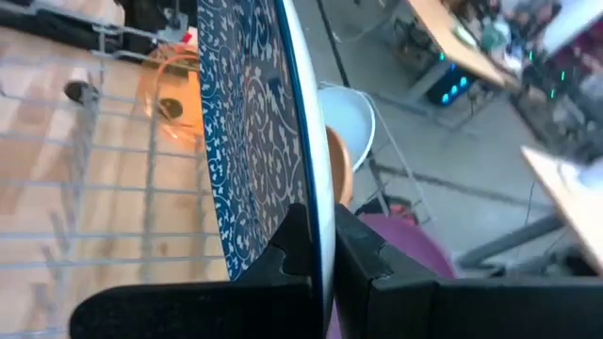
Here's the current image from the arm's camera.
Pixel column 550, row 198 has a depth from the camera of 1.40 metres.
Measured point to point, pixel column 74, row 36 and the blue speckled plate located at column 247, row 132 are 0.58 metres apart.
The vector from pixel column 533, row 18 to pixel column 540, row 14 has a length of 0.06 metres.
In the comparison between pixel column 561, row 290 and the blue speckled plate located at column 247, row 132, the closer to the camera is pixel column 561, row 290.
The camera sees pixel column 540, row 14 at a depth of 3.21 metres.
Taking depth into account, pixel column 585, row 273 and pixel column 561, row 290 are 2.19 metres apart.
